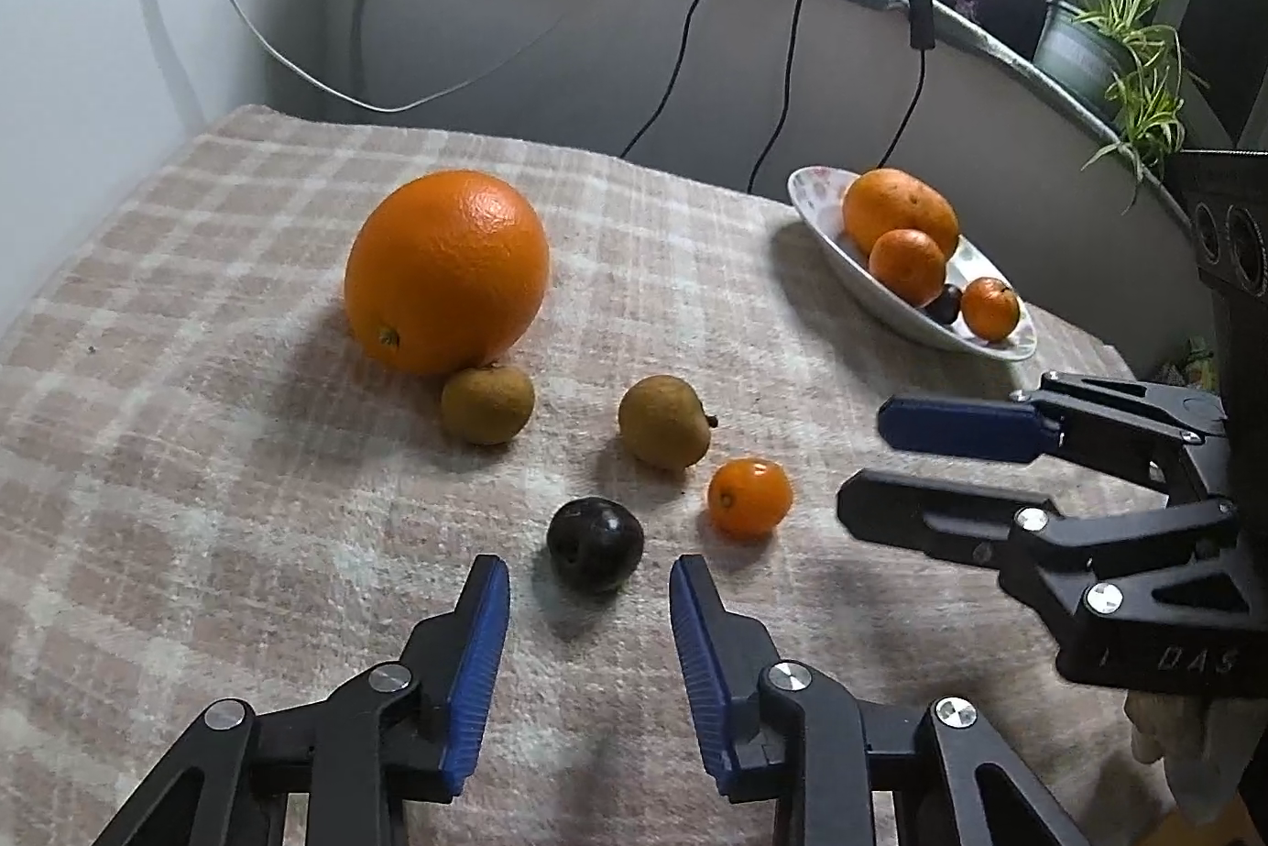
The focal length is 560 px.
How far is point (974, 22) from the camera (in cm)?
72.6
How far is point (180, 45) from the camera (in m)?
0.204
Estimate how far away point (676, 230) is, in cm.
27.7
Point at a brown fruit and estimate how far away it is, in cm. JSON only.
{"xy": [487, 404], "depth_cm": 15.9}
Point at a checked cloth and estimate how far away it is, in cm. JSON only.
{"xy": [144, 459], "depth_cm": 13.3}
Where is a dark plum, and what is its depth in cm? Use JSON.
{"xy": [595, 539], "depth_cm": 13.5}
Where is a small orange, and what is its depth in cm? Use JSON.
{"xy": [750, 496], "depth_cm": 15.5}
